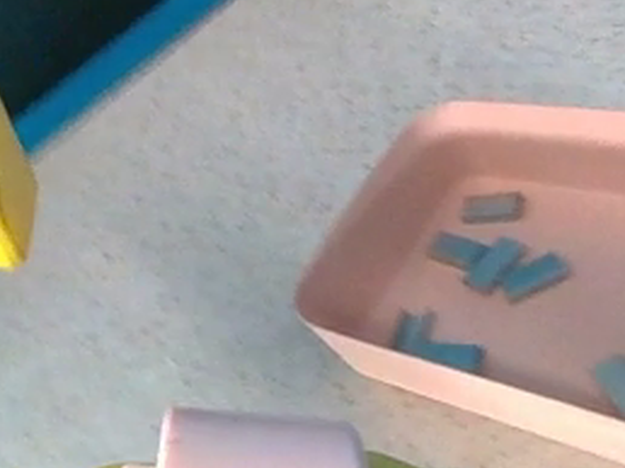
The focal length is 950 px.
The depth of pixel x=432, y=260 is 43.2 cm.
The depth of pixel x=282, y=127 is 55.7 cm.
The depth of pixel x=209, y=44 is 66.5 cm.
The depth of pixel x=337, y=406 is 40.4 cm.
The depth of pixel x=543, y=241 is 41.3 cm.
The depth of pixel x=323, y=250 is 40.5 cm.
